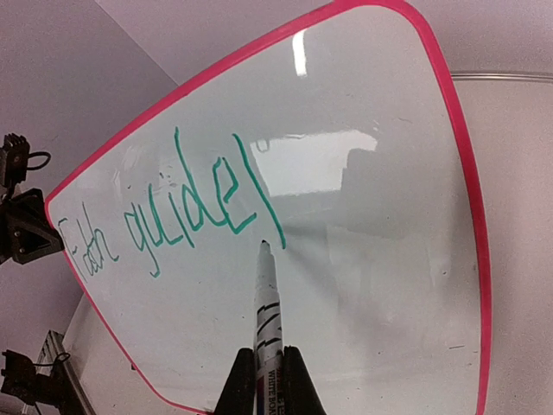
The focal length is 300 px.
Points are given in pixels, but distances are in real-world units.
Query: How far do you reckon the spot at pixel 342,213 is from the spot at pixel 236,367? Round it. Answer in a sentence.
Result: The straight-line distance between the spot at pixel 342,213 and the spot at pixel 236,367 is 0.08 metres.
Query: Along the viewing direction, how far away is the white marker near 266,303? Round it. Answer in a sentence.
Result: The range from the camera to the white marker near 266,303 is 0.11 metres.
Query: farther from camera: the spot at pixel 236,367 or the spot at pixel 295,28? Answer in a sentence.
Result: Out of the spot at pixel 236,367 and the spot at pixel 295,28, the one further from the camera is the spot at pixel 295,28.
